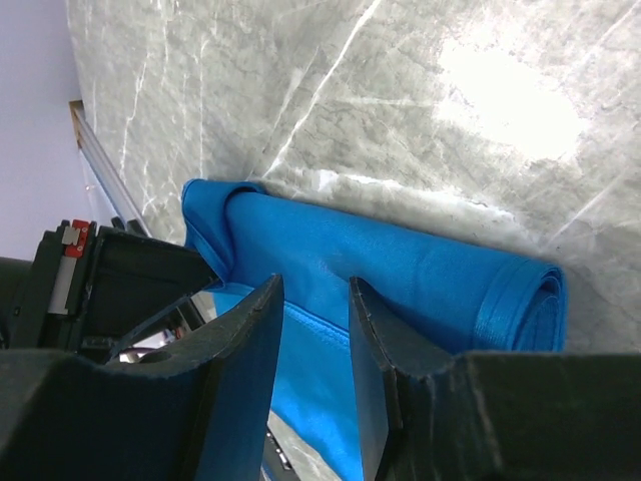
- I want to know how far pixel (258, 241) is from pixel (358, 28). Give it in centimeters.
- Approx. 10.1cm.
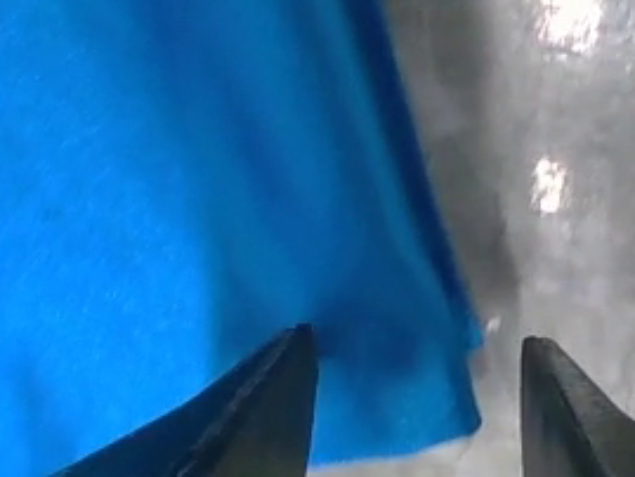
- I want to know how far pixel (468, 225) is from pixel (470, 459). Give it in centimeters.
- Approx. 5.2cm.
